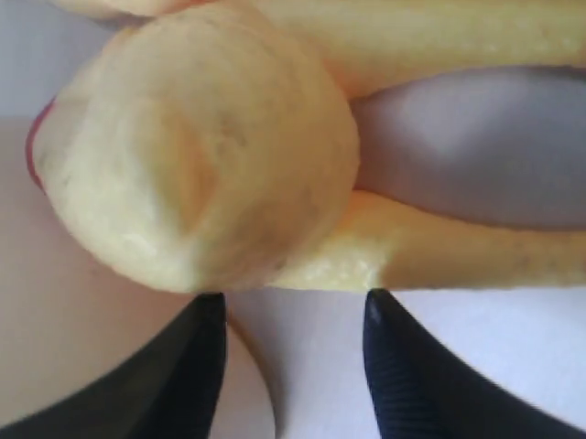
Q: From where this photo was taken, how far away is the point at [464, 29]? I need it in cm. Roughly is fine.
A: The point at [464, 29] sits about 11 cm away.
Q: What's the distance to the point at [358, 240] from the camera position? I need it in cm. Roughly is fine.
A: Its depth is about 13 cm.
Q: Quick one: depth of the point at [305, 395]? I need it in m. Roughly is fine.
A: Looks like 0.18 m.
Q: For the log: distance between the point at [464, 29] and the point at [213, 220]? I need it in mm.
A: Approximately 76 mm.
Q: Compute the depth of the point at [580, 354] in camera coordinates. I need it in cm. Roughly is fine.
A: 12 cm from the camera.
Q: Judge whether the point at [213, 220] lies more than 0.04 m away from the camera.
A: yes
